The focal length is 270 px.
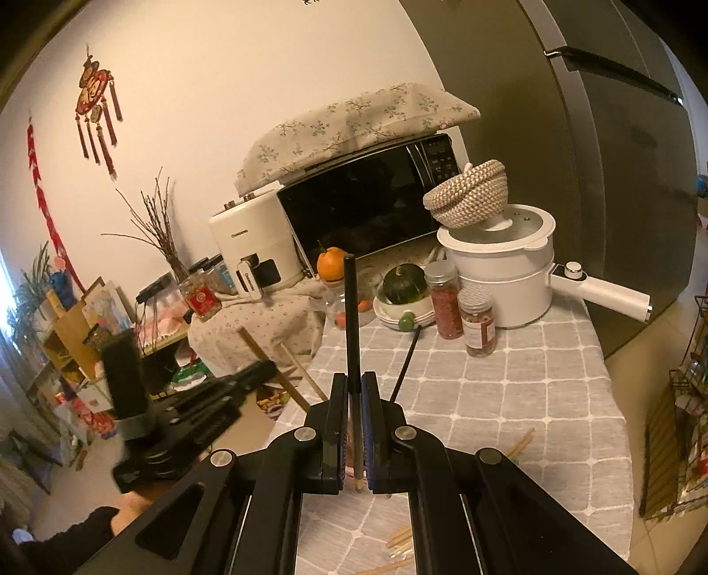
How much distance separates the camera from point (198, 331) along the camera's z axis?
31.54 inches

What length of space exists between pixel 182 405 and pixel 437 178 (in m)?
0.67

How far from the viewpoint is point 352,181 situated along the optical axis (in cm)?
58.7

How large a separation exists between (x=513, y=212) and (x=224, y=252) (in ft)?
2.49

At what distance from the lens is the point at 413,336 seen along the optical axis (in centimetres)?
55.6

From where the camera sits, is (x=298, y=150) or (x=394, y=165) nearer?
(x=298, y=150)

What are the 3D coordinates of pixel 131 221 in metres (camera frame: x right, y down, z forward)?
(-0.972, -0.389, 0.836)

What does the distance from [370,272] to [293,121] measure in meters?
0.42

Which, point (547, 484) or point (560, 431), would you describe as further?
point (560, 431)

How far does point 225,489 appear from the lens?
5.1 cm

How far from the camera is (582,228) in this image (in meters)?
0.42

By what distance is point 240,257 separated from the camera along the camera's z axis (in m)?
0.72

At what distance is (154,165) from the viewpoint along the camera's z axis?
75.1cm

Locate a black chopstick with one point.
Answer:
(350, 309)

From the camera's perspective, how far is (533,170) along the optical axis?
1.666ft

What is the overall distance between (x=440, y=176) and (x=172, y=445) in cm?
69.7

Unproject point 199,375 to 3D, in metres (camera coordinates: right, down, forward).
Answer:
(-0.581, 0.240, 0.876)

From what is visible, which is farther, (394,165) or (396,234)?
(396,234)
